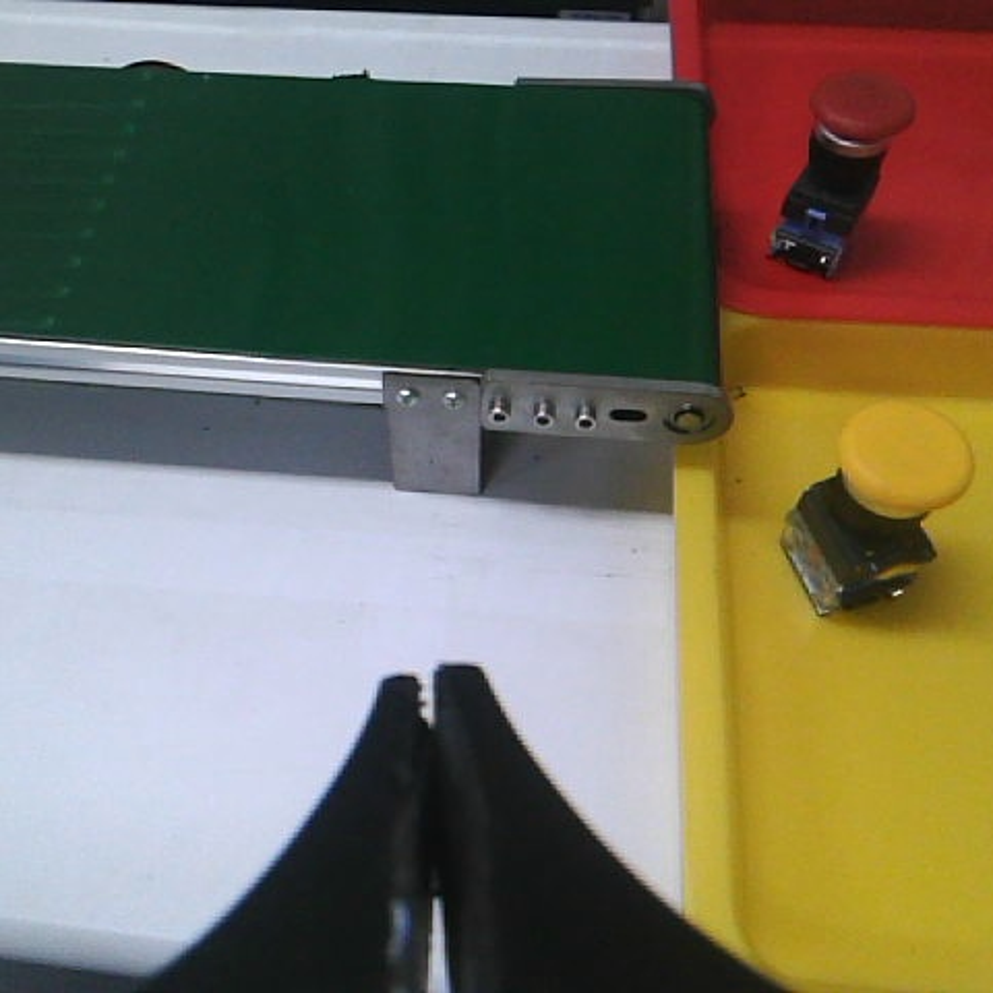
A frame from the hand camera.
As a diptych made by cutting this image in two, which panel shows the red button located at 857,104, right or left? -> right
Which half of the picture would contain the red button located at 857,104, left or right, after a flip that keeps the top and bottom edges where they are? -> left
To push the yellow button located at 905,456 away from the gripper, which side of it should your hand go on, right or left, as seen from the camera? -> left
